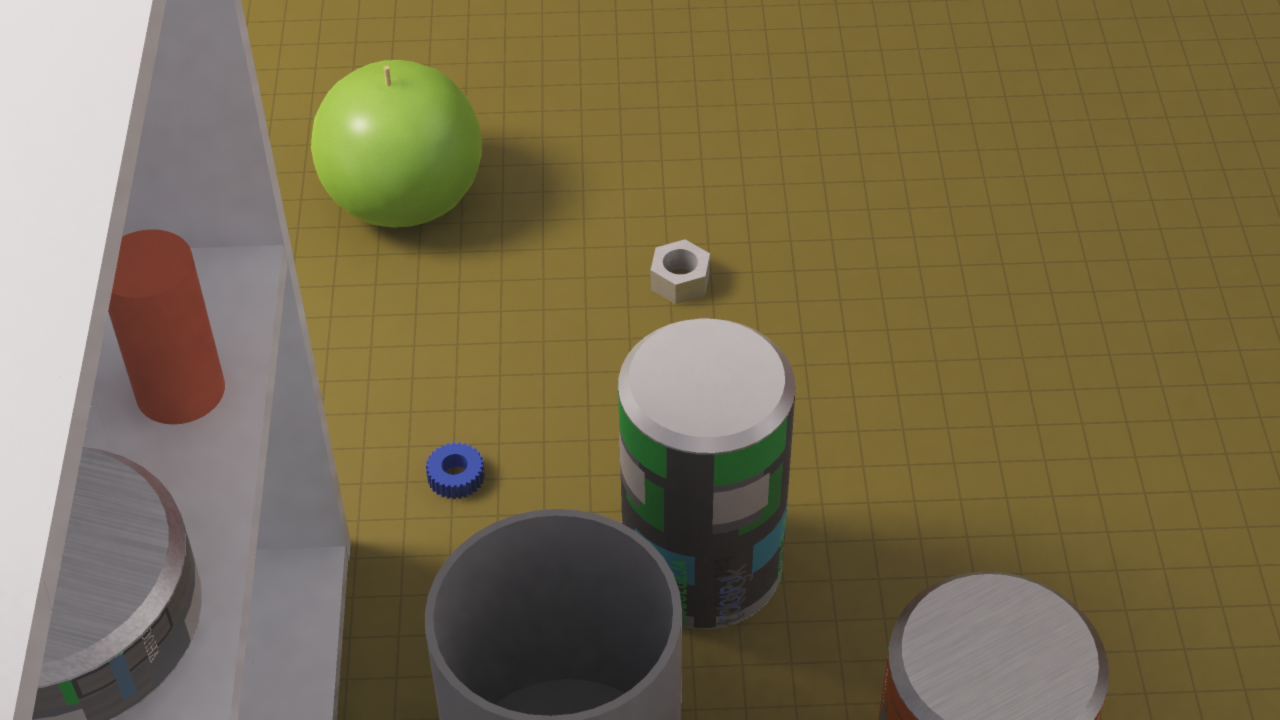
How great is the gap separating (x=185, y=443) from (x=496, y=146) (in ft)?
1.305

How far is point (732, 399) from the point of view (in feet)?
2.409

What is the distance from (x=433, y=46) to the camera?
1.058 meters

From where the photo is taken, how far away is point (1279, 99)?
1022mm

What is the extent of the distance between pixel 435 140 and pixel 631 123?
5.24 inches

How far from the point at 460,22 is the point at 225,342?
442mm

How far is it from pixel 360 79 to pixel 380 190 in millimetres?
54

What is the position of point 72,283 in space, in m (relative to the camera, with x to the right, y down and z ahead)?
(-0.125, -0.017, 0.440)

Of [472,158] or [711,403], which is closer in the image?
[711,403]

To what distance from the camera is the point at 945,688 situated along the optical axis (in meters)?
0.666

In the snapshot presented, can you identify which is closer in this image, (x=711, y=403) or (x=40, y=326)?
(x=40, y=326)

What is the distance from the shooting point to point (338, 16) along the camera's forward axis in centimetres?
107.5

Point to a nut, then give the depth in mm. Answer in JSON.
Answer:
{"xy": [680, 260], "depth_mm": 943}

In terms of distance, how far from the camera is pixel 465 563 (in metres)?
0.708

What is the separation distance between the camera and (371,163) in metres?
0.916

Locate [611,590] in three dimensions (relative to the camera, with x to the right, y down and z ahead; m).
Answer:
(-0.011, 0.085, 0.740)

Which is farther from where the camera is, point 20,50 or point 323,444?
point 323,444

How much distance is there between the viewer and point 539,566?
735 mm

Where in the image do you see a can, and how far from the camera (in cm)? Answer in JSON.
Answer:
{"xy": [709, 462], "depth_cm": 72.7}
